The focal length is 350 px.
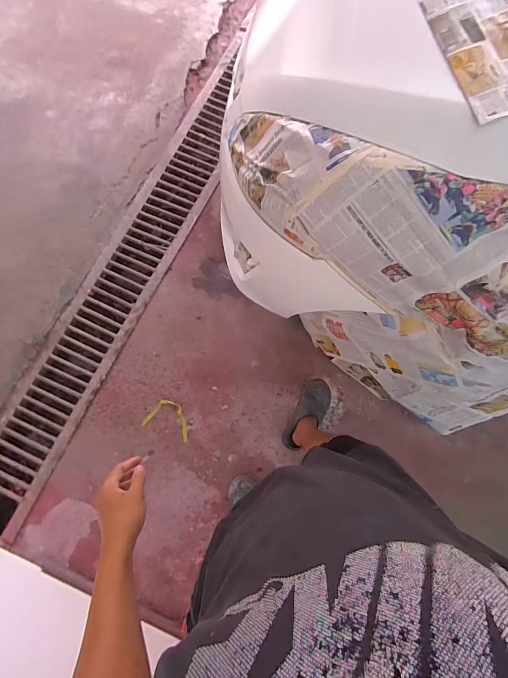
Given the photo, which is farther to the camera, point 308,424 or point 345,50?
point 345,50

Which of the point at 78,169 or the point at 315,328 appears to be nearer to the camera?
the point at 315,328

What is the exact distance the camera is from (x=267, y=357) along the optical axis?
1487 mm

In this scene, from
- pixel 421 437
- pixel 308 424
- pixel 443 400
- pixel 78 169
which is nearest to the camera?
pixel 443 400

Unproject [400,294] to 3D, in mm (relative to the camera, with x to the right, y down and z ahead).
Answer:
(328, -99, 779)

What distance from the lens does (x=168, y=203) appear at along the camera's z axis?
1.762m

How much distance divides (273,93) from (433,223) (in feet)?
1.947

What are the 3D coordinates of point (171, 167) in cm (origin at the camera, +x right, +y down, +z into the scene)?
(-41.7, -86.3, 175.3)

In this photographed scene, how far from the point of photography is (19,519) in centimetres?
138.3

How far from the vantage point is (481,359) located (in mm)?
917

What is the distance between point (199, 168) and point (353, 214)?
4.749ft

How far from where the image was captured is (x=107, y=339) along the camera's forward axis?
169.0 centimetres

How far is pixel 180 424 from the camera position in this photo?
142.6 centimetres

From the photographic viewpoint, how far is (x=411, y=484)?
1.929 feet

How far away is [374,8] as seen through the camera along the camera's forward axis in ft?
4.859

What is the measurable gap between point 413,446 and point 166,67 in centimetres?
227.9

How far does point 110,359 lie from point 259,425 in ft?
2.265

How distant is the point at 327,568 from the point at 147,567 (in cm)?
131.3

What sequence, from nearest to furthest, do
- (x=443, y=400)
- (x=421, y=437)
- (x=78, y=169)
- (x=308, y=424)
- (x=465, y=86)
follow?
(x=465, y=86)
(x=443, y=400)
(x=308, y=424)
(x=421, y=437)
(x=78, y=169)

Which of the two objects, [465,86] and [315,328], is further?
[315,328]

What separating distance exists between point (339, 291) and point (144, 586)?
4.233 ft

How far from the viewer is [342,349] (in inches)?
52.67

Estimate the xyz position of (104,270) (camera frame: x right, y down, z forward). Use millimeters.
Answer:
(-690, -314, 1611)
